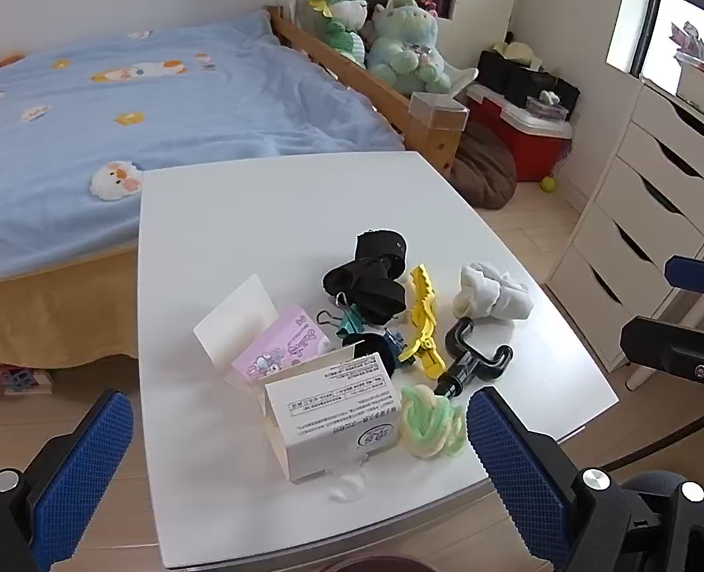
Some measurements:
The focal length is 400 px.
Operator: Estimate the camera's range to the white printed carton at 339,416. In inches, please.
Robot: Roughly 8in
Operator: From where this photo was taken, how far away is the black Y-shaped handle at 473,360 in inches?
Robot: Roughly 10in
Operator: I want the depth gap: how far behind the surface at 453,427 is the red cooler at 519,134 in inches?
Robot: Roughly 46in
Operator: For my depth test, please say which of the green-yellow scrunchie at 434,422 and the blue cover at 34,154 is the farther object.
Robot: The blue cover
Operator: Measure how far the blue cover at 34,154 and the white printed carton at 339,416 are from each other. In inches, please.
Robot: Roughly 28in
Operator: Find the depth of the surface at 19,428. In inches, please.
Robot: Roughly 22in
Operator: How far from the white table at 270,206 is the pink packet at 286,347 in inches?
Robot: Roughly 7in
